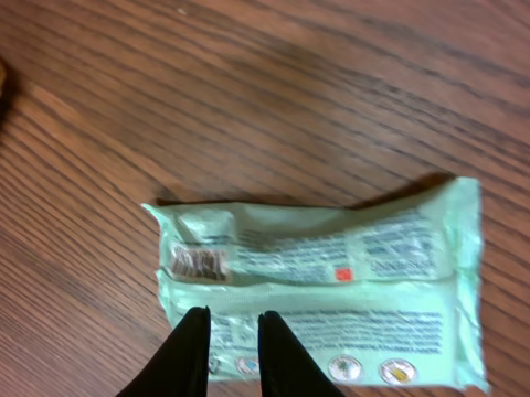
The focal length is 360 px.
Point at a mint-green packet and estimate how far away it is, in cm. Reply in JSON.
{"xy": [364, 275], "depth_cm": 13.6}
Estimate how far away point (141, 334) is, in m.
0.177
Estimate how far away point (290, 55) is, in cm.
14.3
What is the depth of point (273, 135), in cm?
15.0
